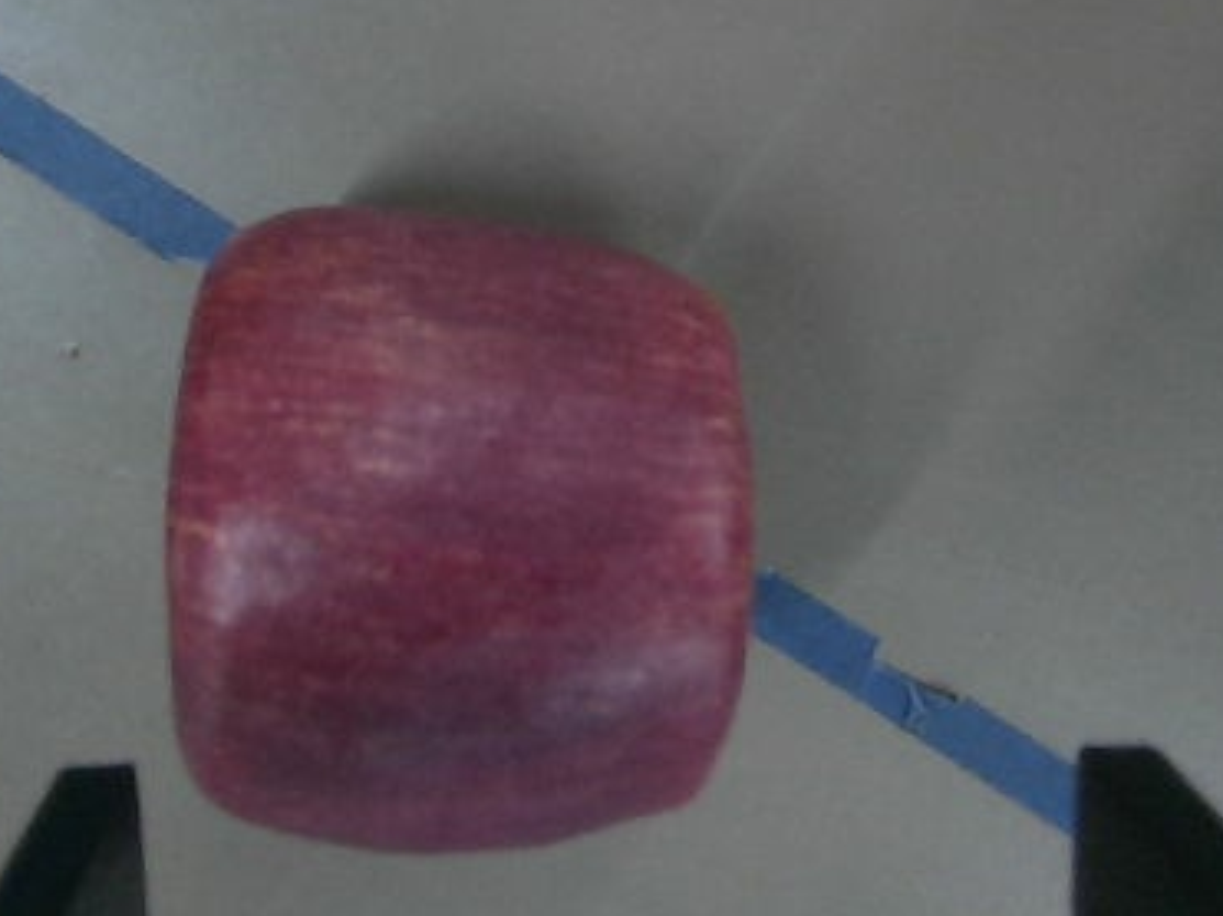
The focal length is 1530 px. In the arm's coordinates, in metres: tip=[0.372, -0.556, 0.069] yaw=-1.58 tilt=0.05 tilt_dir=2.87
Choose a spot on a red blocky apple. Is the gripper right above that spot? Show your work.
Red blocky apple: pixel (459, 466)
Where the gripper would land: (593, 756)
Gap right in the picture ~ -0.014 m
Gap up in the picture ~ 0.033 m
Picture right, in the arm's axes = (cos(yaw), sin(yaw)) = (cos(-1.58), sin(-1.58)) = (-0.009, -1.000)
Picture up, in the arm's axes = (-sin(yaw), cos(yaw)) = (1.000, -0.009)
Move = gap right * picture right + gap up * picture up = -0.014 * (-0.009, -1.000) + 0.033 * (1.000, -0.009) = (0.033, 0.014) m
Target = tip + move = (0.372, -0.556) + (0.033, 0.014) = (0.405, -0.542) m
Distance to move = sqrt(0.033**2 + 0.014**2) = 0.036 m
Lined up (within 0.02 m)? 0.036 >= 0.02, so no
